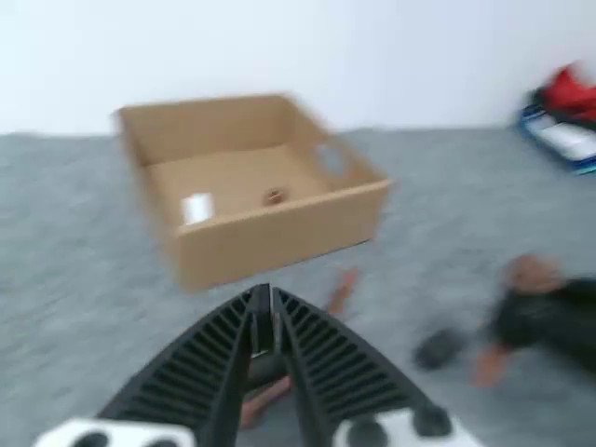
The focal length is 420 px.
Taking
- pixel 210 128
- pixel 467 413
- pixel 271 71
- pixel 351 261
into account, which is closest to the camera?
pixel 467 413

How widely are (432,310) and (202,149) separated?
0.950 ft

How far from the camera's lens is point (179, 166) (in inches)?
17.58

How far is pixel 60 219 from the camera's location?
362 mm

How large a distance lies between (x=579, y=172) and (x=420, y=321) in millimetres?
413

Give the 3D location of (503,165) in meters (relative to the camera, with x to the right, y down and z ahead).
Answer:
(0.280, -0.079, 0.571)

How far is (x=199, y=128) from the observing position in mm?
447

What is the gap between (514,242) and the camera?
439 millimetres

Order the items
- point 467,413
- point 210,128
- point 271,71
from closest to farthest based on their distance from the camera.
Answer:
point 467,413
point 210,128
point 271,71

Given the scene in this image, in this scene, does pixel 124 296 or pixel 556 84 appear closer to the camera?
pixel 124 296

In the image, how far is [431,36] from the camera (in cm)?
54.3

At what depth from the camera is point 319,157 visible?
45.0 cm

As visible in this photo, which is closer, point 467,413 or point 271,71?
point 467,413

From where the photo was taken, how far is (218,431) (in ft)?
0.257

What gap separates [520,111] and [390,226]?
1.284 ft

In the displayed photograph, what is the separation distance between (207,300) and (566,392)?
0.274m

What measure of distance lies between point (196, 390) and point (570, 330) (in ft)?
0.457

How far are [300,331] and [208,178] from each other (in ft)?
1.134

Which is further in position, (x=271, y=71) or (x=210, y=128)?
(x=271, y=71)

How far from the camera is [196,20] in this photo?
43.7 centimetres

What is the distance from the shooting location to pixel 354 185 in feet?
1.337

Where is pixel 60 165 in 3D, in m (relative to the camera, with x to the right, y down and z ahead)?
(-0.235, -0.058, 0.420)

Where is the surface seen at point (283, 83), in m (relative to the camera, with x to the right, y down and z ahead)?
(-0.016, -0.172, 0.514)
